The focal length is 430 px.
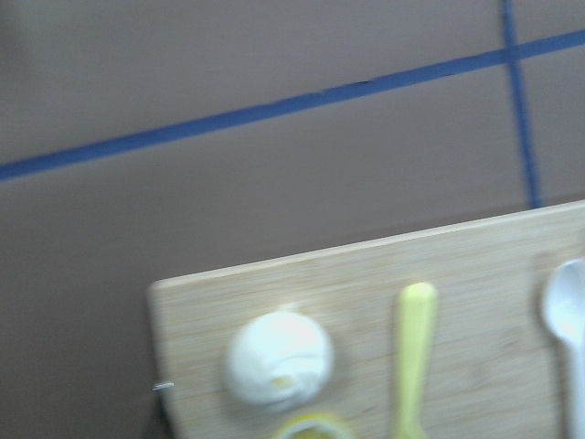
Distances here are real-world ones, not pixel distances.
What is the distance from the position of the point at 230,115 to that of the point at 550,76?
0.22m

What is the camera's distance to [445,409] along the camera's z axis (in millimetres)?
281

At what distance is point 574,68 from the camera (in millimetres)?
293

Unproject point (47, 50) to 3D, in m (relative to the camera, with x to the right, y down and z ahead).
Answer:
(-0.149, -0.104, 0.258)

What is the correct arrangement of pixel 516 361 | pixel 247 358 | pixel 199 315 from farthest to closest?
pixel 516 361, pixel 199 315, pixel 247 358

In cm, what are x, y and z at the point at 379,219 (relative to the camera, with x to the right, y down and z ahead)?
(5.9, -0.1, 28.7)

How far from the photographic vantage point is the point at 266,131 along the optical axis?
10.84 inches

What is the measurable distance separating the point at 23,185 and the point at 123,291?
0.295ft

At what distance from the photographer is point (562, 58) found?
11.46 inches

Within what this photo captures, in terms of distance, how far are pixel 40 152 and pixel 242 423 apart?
0.697ft

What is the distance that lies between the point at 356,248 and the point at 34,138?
0.21m

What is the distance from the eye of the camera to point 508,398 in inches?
11.26

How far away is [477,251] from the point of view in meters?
0.28

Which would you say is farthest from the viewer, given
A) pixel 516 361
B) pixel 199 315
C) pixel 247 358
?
pixel 516 361

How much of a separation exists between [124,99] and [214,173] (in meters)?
0.07

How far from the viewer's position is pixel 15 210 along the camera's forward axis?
0.866ft

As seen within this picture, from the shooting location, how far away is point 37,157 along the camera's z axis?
26.3 centimetres

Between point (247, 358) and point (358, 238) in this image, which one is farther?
point (358, 238)

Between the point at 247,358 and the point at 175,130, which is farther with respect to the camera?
the point at 175,130

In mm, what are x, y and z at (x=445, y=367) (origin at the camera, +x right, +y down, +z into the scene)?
(100, 95, 279)

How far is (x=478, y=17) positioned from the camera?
0.28 metres

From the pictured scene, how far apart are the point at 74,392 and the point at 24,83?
19.8cm
